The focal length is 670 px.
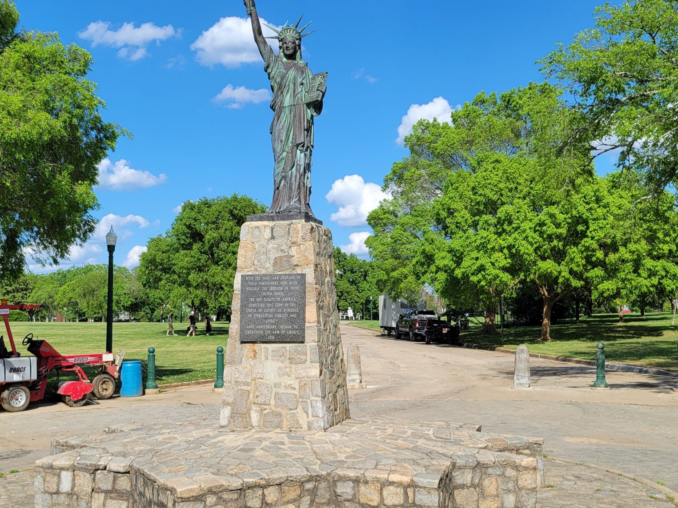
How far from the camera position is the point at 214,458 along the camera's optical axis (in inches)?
252

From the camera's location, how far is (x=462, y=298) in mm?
35311

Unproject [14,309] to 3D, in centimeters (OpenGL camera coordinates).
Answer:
(-693, -118, -1370)

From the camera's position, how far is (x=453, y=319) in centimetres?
4647

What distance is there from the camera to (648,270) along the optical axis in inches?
1226

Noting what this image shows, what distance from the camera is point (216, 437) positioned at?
7607 millimetres

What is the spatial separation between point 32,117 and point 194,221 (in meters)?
32.0

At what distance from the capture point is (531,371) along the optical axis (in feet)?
72.3

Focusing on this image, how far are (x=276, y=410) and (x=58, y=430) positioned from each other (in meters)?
5.67

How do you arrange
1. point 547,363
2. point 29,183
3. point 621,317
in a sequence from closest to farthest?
point 29,183 → point 547,363 → point 621,317

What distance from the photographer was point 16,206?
1722 centimetres

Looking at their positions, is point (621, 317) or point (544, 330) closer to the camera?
point (544, 330)

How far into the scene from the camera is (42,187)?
640 inches

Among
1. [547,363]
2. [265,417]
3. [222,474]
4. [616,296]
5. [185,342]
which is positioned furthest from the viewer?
[185,342]

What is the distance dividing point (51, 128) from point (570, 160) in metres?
14.1

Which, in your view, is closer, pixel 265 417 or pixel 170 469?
pixel 170 469

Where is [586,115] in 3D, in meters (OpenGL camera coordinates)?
(6.78, 3.81, -19.12)

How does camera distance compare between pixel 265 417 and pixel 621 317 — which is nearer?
pixel 265 417

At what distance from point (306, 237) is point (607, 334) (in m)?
34.2

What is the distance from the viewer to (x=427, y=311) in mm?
42073

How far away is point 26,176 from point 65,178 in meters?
1.04

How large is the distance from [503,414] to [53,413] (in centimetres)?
925

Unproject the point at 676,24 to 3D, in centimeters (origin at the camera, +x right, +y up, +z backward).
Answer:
(851, 582, -1783)
